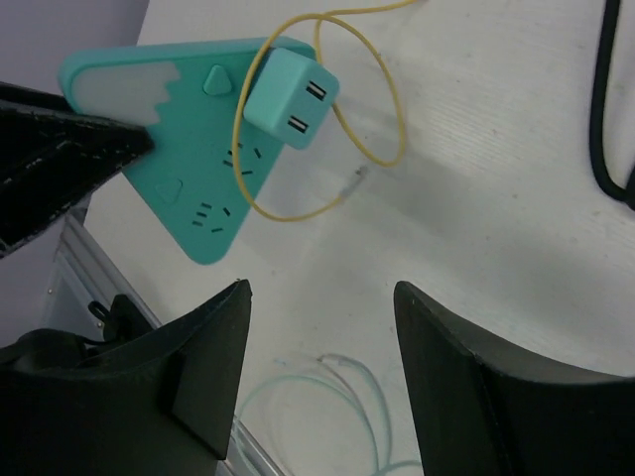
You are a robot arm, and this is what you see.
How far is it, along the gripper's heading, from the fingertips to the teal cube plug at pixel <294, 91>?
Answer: 88 mm
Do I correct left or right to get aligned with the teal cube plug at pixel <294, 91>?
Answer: left
